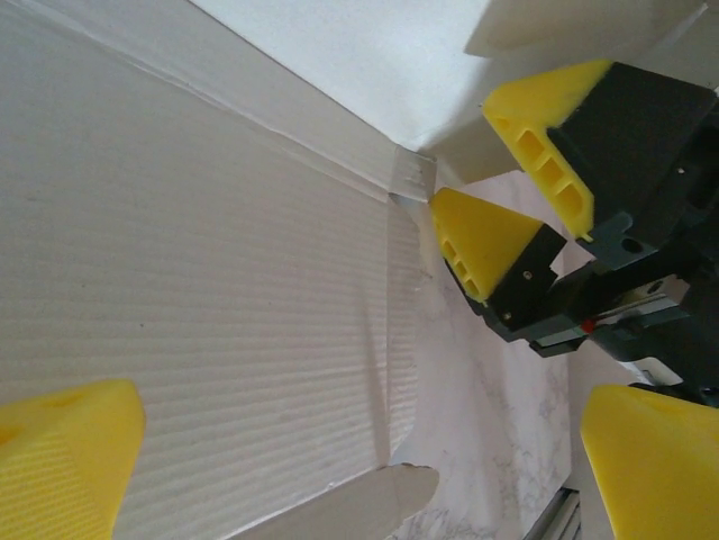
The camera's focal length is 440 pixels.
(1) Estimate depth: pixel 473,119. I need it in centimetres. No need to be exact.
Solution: 22
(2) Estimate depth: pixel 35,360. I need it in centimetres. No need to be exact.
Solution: 9
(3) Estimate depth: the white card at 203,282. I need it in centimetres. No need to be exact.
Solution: 13
